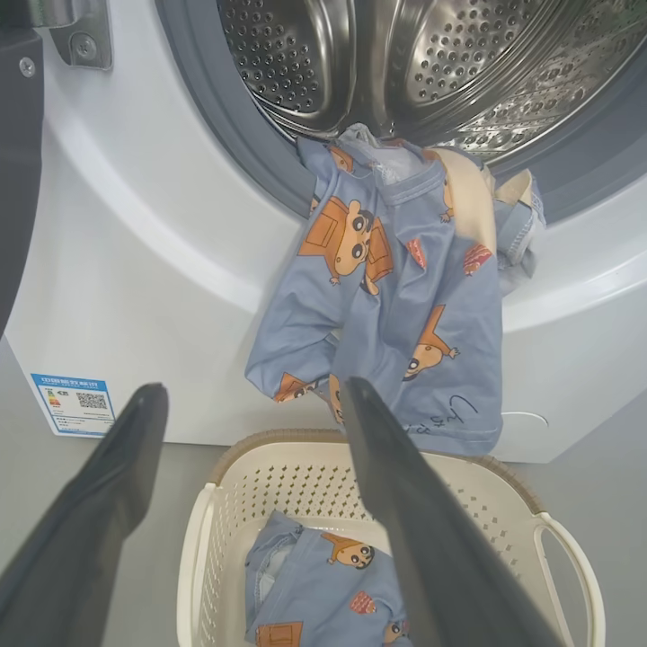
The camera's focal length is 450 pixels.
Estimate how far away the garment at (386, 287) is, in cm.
27.6
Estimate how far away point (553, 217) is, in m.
0.300
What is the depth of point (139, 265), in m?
0.307
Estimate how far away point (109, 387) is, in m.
0.397
